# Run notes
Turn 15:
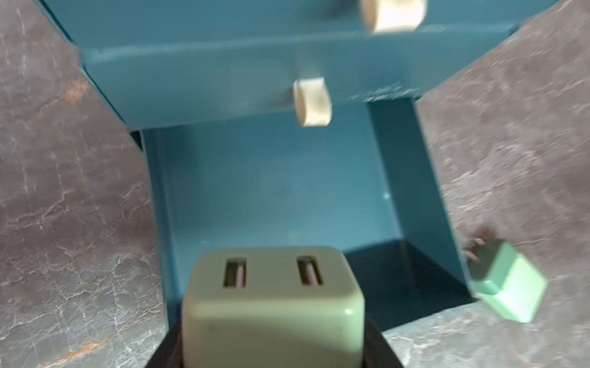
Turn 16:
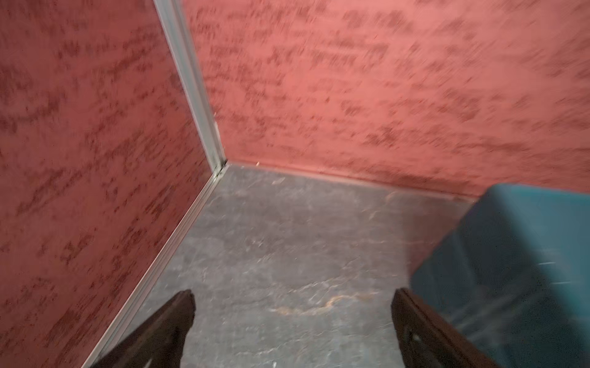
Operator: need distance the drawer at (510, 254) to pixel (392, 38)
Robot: 33.5 cm
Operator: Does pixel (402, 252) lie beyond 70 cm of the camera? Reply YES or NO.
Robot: NO
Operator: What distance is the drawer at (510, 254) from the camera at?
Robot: 18.5 cm
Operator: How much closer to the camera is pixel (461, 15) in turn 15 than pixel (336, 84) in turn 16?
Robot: 28.6 cm
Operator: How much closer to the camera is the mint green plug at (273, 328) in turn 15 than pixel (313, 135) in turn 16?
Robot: 43.2 cm
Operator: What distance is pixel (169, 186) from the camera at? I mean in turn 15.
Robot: 24.2 cm
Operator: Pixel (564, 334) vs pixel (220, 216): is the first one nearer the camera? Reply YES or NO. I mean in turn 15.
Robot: NO
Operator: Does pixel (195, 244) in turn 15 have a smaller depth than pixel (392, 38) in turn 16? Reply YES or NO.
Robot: YES
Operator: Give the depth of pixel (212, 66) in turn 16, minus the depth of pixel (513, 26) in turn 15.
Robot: 30.1 cm
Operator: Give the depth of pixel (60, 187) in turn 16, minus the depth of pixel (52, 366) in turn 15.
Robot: 5.7 cm
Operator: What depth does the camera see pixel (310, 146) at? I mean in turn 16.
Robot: 52.9 cm
